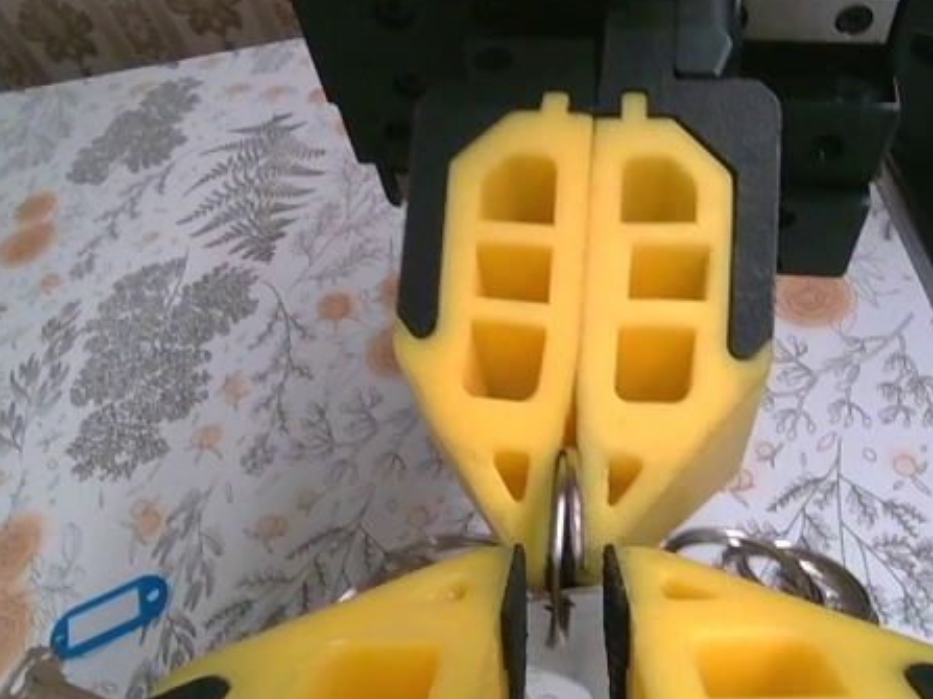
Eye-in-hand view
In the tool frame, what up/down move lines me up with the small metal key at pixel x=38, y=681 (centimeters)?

down 21.6 cm

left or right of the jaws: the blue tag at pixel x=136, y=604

left

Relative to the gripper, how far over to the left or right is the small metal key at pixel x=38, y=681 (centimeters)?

left 21.1 cm

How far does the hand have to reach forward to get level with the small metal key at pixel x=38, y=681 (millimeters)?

155 mm

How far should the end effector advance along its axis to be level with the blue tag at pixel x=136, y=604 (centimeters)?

17.9 cm

